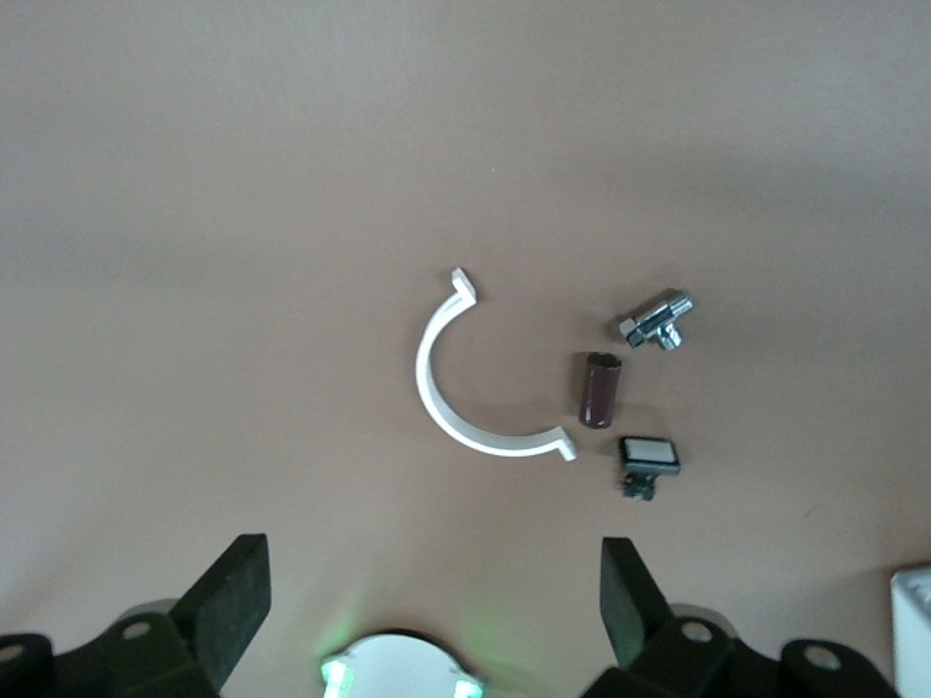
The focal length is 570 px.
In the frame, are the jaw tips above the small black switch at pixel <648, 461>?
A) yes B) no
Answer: B)
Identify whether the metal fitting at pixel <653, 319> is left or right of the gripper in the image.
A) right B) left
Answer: A)
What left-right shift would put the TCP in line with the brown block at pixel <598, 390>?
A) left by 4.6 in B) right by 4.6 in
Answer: B)
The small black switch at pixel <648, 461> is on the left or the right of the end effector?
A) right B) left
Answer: A)
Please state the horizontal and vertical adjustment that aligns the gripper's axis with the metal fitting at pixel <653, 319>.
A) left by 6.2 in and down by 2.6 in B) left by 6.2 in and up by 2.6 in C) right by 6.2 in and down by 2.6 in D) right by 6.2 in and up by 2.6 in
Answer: D)
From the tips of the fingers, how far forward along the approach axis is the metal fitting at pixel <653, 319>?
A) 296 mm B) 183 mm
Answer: A)
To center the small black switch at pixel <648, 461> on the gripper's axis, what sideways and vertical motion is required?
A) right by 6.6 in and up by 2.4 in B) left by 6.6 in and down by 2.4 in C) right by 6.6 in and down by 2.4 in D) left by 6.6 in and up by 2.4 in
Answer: C)
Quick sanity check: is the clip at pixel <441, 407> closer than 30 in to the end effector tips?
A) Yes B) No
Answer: A)
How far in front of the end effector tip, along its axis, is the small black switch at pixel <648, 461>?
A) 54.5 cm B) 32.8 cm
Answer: B)
